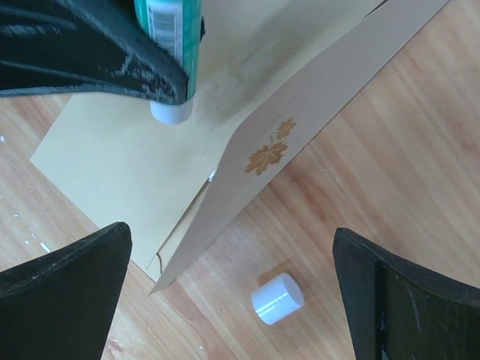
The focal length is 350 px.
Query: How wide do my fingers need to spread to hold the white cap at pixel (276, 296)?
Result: 2.6 cm
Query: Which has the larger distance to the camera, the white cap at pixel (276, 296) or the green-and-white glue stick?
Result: the white cap
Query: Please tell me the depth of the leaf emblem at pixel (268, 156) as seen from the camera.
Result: 16.0 cm
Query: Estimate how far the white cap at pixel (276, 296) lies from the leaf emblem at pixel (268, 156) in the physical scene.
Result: 7.2 cm
